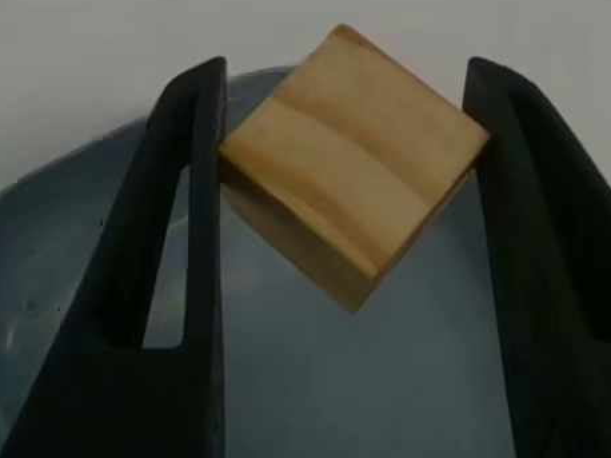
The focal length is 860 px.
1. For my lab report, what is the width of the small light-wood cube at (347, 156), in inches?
1.0 in
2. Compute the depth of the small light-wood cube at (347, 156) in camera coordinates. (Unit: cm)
10.7 cm
